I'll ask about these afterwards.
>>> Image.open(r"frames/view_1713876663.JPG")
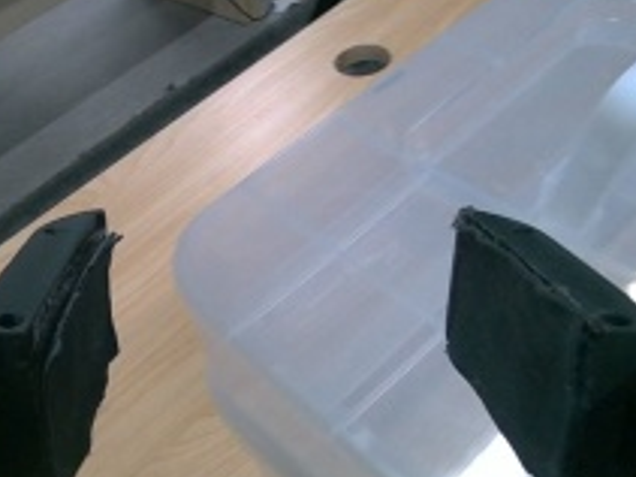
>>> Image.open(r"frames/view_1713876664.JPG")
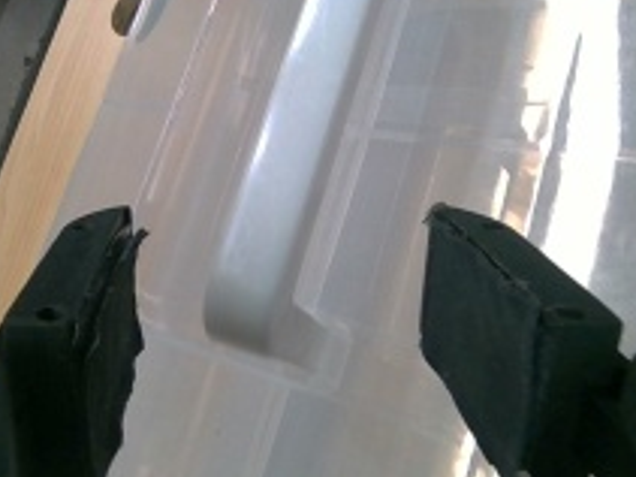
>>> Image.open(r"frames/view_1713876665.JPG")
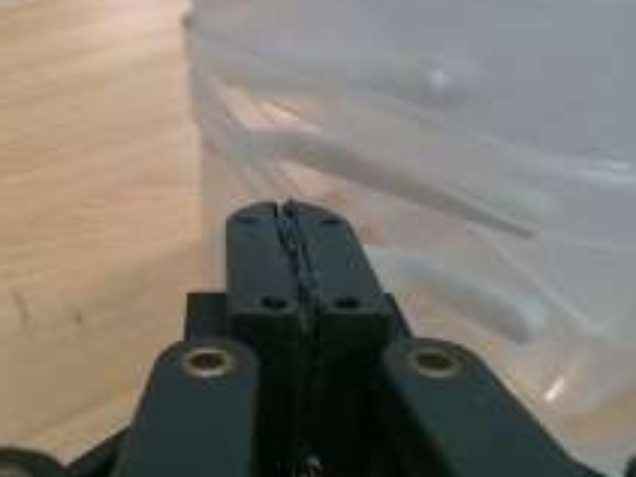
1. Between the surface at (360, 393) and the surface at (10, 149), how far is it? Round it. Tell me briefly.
That's roughly 12 inches.
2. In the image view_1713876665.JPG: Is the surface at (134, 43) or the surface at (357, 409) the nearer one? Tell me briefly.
The closer one is the surface at (357, 409).
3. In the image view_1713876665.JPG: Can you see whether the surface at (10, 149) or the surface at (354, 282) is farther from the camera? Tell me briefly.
The surface at (10, 149) is deeper.
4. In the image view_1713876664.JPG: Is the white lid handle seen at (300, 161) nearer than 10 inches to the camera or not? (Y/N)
Y
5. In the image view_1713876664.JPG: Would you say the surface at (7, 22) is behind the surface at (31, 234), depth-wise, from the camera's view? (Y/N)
Y
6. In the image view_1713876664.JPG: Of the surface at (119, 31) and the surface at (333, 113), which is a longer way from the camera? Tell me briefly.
The surface at (119, 31).
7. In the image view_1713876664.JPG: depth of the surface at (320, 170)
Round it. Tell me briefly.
Estimated at 4 inches.
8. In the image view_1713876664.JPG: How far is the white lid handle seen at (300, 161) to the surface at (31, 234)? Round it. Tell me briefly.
Roughly 16 inches.
